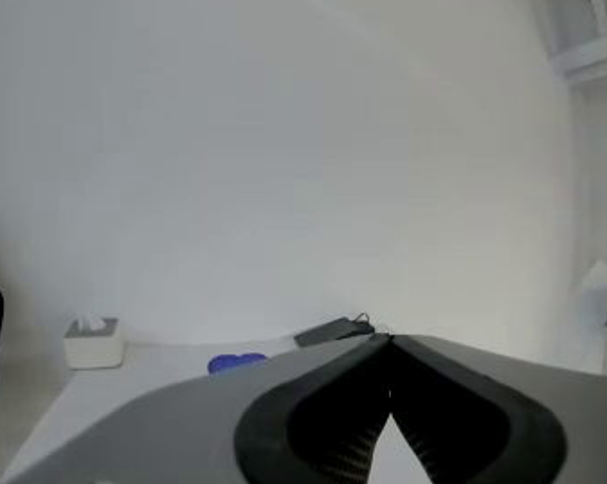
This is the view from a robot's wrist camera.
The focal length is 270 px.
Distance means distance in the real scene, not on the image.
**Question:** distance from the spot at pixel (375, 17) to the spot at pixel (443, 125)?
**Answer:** approx. 16.7 inches

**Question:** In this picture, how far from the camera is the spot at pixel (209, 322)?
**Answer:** approx. 27.5 inches

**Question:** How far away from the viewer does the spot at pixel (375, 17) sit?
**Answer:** approx. 25.9 inches

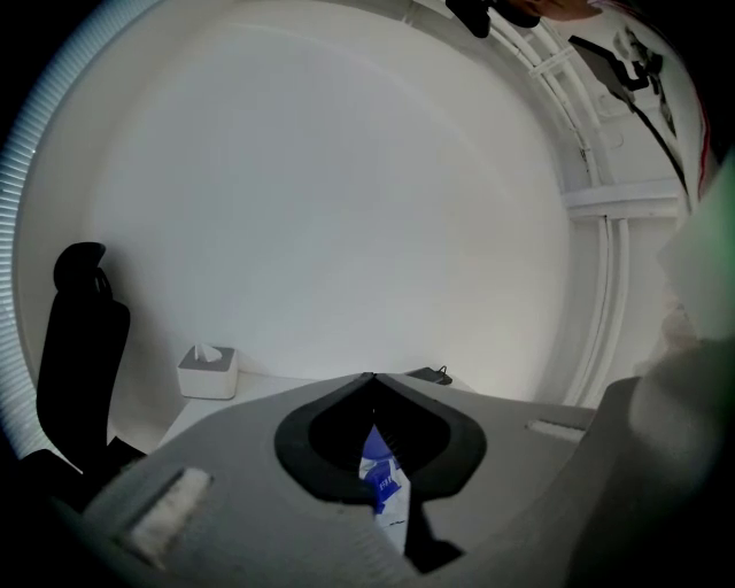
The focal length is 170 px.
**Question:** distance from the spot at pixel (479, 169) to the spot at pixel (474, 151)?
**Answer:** approx. 3.2 inches

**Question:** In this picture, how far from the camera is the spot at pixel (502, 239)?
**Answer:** approx. 23.3 inches

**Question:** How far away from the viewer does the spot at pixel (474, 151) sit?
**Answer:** approx. 19.9 inches

